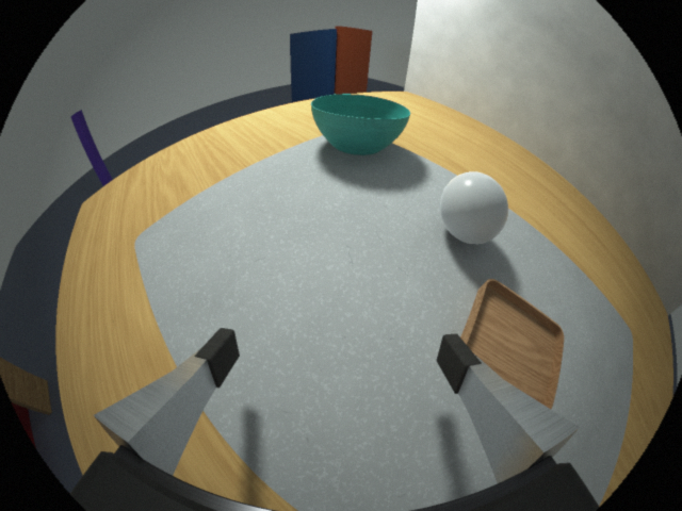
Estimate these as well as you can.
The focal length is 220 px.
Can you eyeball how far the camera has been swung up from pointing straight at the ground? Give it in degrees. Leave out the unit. 37
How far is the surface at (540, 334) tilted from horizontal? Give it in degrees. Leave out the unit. 0
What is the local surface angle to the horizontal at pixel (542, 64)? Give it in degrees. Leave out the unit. 90
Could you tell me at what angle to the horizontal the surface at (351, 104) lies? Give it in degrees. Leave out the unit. 75
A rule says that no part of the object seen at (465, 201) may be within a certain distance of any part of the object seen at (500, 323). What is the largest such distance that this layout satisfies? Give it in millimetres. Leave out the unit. 33
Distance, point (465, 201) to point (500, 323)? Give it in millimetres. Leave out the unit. 103
